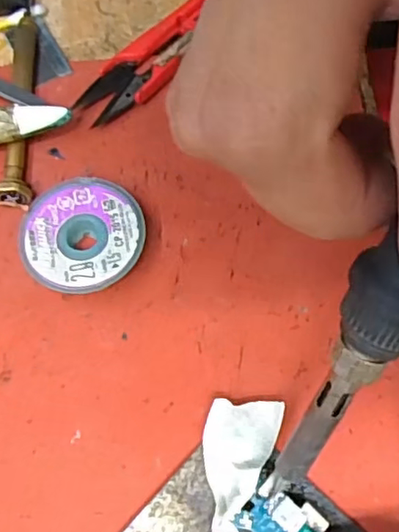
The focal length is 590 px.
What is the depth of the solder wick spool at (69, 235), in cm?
21.9
